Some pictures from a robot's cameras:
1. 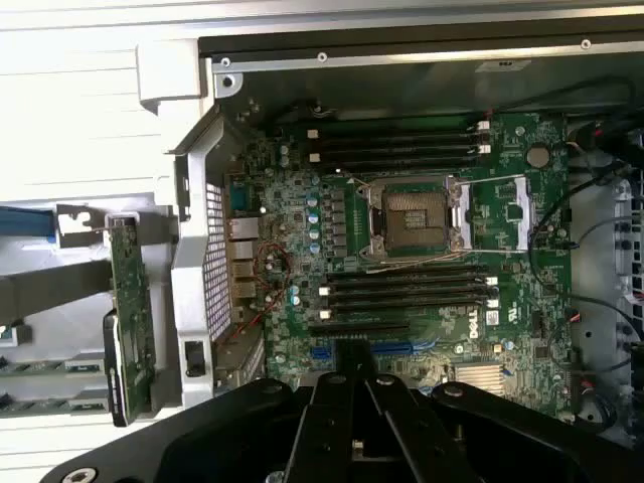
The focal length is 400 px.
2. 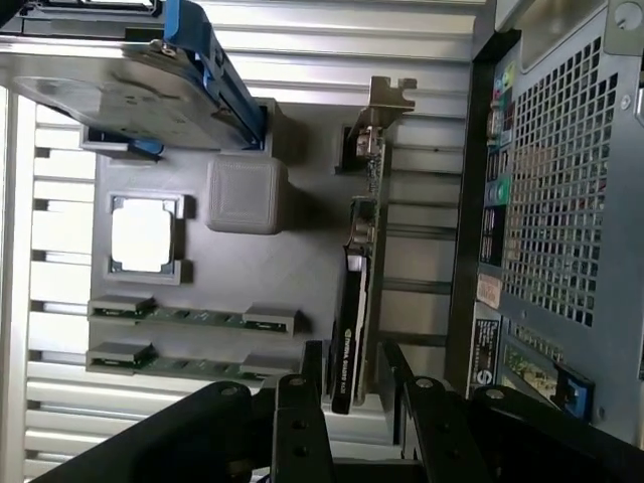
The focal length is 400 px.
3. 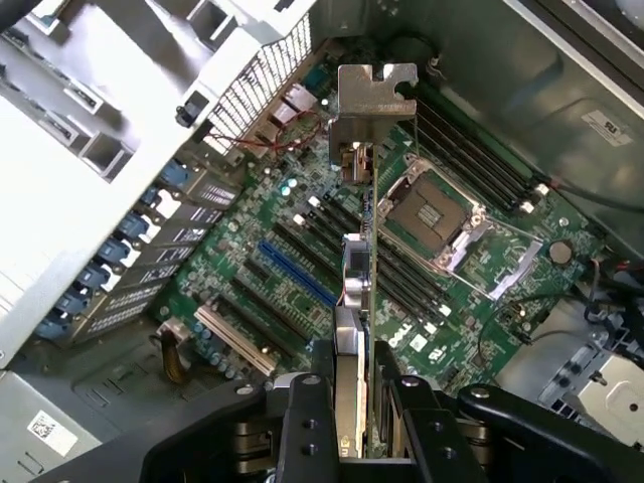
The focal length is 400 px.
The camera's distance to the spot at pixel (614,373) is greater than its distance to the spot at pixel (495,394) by 17.3 centimeters.
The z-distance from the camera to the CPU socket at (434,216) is 35.4 centimeters.
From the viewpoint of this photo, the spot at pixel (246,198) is 36.0 centimeters away.
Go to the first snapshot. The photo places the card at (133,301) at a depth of 32.2 centimeters.
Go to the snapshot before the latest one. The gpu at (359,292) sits 21.1 centimeters from the camera.
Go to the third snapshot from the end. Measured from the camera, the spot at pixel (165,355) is 37.8 centimeters away.
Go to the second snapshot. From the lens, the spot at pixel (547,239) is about 17.9 centimeters away.
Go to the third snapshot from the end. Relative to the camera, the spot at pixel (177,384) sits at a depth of 38.2 centimeters.
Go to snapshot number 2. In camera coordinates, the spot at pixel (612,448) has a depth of 7.8 centimeters.
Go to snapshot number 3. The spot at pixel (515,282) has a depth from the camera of 29.6 centimeters.
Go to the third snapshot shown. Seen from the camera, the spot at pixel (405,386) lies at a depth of 10.6 centimeters.
